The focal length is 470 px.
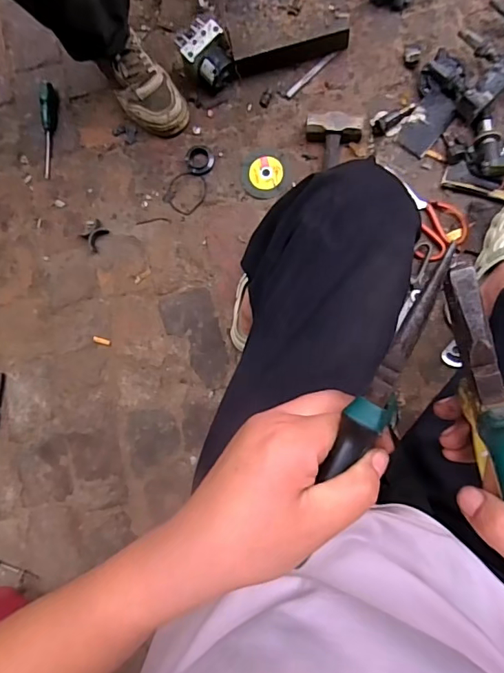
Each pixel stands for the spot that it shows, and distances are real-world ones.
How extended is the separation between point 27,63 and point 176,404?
30.47 inches

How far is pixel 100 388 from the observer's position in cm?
95.6

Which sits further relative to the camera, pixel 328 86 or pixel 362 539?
pixel 328 86

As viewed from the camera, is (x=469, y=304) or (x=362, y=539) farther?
(x=362, y=539)

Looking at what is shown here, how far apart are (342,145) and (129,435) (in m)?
0.692

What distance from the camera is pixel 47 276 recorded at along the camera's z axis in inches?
38.89

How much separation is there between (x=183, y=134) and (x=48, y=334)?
0.490m

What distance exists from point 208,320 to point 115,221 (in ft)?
0.932

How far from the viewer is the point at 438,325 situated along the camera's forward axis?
0.869 metres

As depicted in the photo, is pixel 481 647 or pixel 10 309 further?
pixel 10 309

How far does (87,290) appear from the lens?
97.3 centimetres

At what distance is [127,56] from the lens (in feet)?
2.869

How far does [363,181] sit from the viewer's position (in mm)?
428

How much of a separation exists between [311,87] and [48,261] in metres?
0.635

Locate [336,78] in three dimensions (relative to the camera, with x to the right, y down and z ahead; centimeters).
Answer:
(16.2, -49.5, 91.1)

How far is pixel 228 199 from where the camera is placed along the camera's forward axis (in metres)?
0.937

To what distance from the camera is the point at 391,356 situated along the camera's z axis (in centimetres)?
23.6

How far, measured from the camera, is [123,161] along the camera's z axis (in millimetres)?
973

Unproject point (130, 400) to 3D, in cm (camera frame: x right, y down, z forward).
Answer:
(-24.5, 13.0, 95.3)

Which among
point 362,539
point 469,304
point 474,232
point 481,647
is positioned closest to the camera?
point 469,304

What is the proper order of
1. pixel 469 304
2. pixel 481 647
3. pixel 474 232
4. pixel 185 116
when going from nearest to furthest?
pixel 469 304 < pixel 481 647 < pixel 474 232 < pixel 185 116

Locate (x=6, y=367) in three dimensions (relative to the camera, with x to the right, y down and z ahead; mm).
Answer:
(-509, 65, 982)

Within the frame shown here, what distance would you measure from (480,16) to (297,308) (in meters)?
0.795
